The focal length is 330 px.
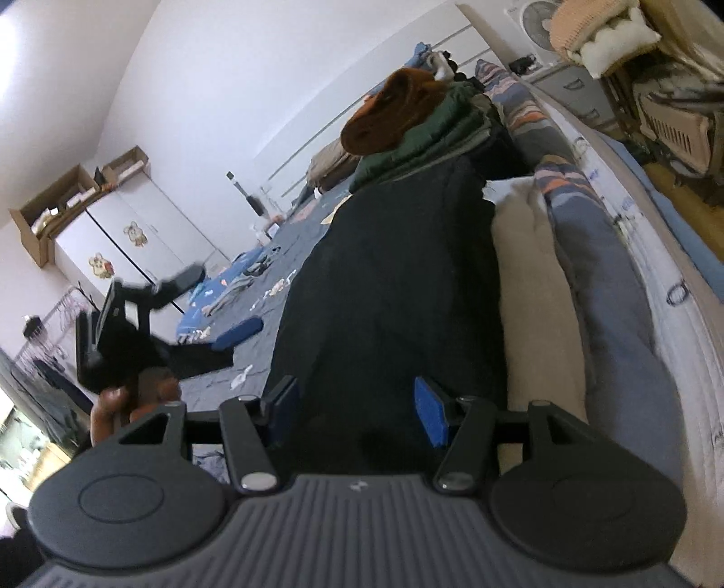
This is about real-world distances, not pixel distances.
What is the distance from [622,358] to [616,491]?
0.544 ft

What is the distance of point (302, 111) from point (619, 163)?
187.4cm

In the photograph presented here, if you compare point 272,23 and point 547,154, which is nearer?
point 547,154

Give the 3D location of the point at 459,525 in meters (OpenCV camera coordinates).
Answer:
(0.016, 0.036, 0.045)

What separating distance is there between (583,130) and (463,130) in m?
0.265

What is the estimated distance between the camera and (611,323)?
18.3 centimetres

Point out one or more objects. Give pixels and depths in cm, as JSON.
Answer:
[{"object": "cream garment", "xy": [530, 290], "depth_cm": 22.2}, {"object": "white wardrobe", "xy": [131, 244], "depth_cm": 235.0}, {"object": "striped blanket", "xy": [584, 235], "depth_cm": 26.2}]

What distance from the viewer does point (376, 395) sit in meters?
0.176

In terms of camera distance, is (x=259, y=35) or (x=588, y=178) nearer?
(x=588, y=178)

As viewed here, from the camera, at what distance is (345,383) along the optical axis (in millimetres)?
198

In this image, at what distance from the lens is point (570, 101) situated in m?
1.085

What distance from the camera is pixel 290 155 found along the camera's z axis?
2013 millimetres

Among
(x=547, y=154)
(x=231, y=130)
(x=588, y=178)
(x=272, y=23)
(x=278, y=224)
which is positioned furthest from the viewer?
(x=278, y=224)

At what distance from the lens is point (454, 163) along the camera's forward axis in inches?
10.49

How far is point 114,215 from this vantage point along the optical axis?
227.5 centimetres

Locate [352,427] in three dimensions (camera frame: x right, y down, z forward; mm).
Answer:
(-3, 67, 175)

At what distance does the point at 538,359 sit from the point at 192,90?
8.719 feet

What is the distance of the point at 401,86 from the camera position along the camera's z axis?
44.7cm
